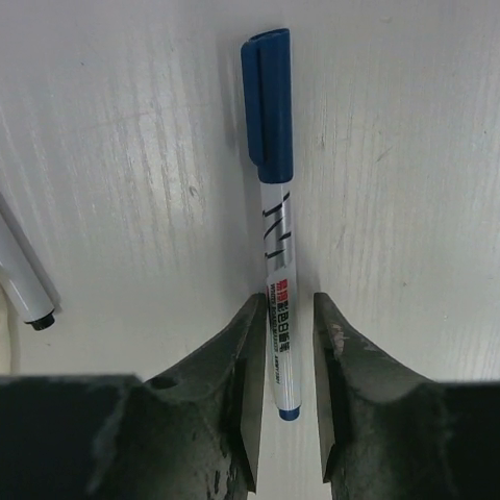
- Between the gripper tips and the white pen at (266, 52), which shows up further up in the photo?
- the white pen at (266, 52)
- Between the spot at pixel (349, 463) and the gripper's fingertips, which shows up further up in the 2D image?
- the gripper's fingertips
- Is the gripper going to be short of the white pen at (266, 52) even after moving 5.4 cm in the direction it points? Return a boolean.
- false
